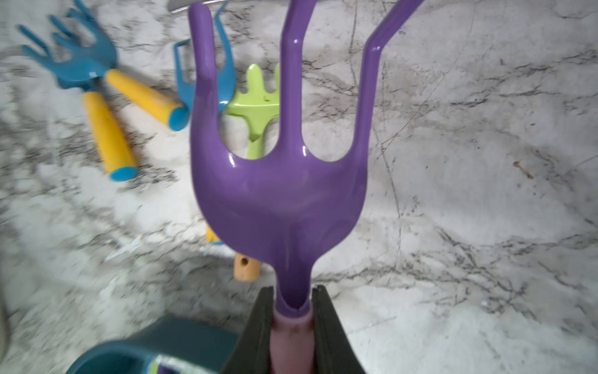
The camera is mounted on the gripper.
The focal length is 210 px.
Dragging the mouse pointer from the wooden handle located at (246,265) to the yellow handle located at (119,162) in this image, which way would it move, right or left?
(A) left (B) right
A

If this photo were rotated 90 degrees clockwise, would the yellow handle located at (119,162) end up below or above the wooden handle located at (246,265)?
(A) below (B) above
B

